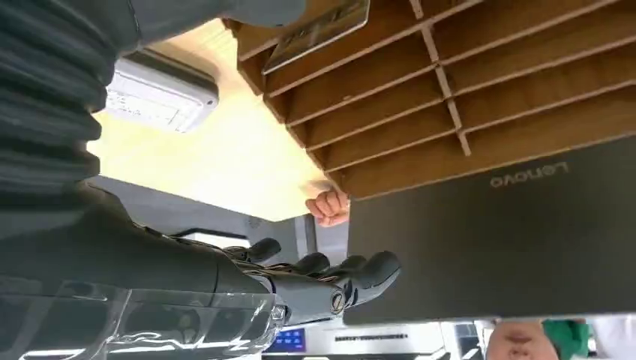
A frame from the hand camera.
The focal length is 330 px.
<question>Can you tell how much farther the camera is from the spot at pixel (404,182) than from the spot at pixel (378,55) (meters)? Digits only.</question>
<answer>0.042</answer>
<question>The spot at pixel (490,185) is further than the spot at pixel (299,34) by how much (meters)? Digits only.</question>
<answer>0.129</answer>
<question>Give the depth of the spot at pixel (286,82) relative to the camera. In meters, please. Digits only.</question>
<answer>0.197</answer>
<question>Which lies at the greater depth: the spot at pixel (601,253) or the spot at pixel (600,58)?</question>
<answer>spot at pixel (601,253)</answer>
